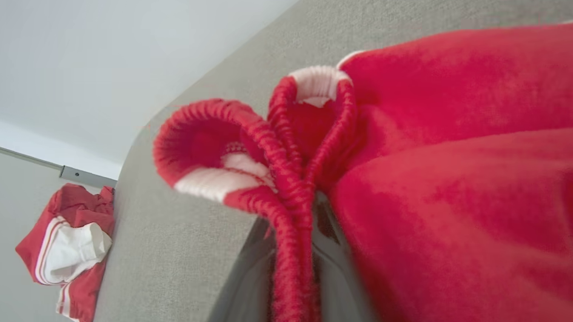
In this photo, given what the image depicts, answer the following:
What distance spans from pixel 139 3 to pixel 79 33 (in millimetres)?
167

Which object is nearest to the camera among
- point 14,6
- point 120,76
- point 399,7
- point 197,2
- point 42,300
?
point 399,7

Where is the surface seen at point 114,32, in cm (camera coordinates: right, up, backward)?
(-31.8, 23.8, -59.4)

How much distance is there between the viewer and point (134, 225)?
1.250ft

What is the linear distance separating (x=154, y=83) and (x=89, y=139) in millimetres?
428

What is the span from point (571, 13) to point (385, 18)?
0.312ft

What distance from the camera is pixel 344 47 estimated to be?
201 millimetres

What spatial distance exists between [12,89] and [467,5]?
1.017 m

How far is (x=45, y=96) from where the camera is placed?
31.43 inches

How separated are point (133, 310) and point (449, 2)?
372 mm

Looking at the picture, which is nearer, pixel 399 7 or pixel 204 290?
pixel 399 7

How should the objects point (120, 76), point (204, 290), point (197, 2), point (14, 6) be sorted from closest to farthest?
point (204, 290) → point (197, 2) → point (14, 6) → point (120, 76)

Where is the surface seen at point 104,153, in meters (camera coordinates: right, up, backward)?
(-0.605, 0.025, -1.032)

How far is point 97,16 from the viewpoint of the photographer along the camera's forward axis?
568mm

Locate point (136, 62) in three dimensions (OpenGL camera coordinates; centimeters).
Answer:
(-30.8, 20.1, -65.3)

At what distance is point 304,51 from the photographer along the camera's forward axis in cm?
23.4

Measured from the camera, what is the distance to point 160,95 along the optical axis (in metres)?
0.735

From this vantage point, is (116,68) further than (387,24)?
Yes

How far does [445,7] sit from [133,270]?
0.373 meters

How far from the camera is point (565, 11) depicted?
11.0 centimetres

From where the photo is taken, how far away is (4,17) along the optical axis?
0.596 m

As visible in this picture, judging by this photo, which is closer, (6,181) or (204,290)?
(204,290)

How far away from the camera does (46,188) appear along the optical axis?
100.6 cm
